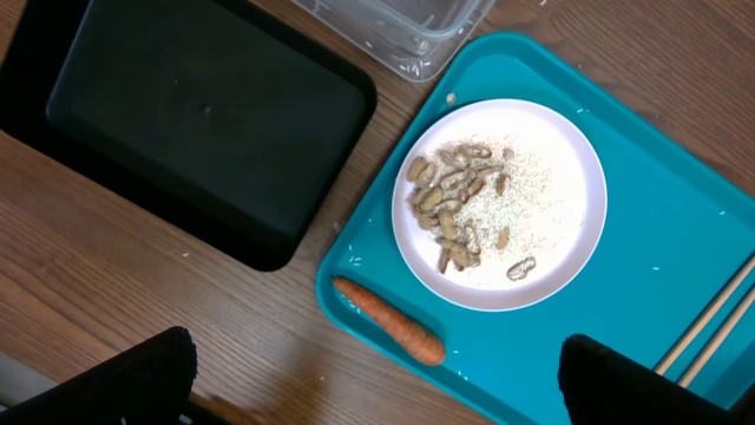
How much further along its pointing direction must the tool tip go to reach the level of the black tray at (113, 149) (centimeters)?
26.3 cm
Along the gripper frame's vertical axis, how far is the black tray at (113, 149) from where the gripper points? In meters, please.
down by 0.027 m
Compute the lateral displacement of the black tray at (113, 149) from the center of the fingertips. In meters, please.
left by 0.241 m
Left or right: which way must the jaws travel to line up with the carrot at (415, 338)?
right
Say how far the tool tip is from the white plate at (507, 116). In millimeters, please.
287 mm
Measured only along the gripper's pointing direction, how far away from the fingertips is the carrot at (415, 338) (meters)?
0.193 m
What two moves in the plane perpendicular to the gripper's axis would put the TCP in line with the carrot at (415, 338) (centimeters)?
right by 3.3 cm, down by 18.4 cm
